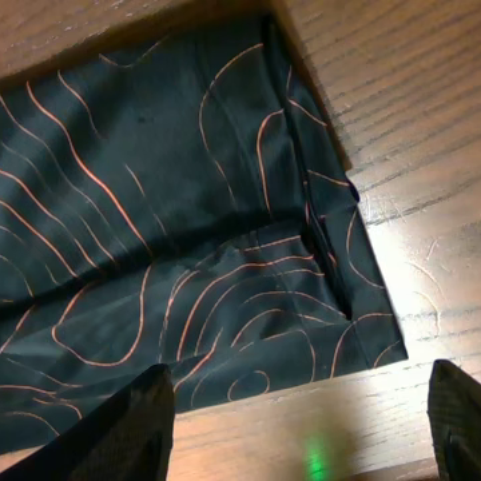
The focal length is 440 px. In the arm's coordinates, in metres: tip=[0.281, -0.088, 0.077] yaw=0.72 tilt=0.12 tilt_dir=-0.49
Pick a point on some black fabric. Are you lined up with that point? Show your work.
Black fabric: pixel (119, 229)
Spot straight below the gripper: (290, 225)
Gap right in the image ≈ -0.070 m
Gap up in the image ≈ -0.008 m
Image right, in the arm's axes = (cos(yaw), sin(yaw)) = (cos(0.72), sin(0.72)) = (0.752, 0.659)
Image up, in the arm's axes = (-sin(yaw), cos(yaw)) = (-0.659, 0.752)
Move = gap right * image right + gap up * image up = -0.070 * (0.752, 0.659) + (-0.008) * (-0.659, 0.752) = (-0.047, -0.052) m
New position = tip + move = (0.281, -0.088) + (-0.047, -0.052) = (0.234, -0.140) m
Distance to move = sqrt((-0.047)^2 + (-0.052)^2) = 0.070 m
Lined up (within 0.02 m)? 0.070 >= 0.02, so no
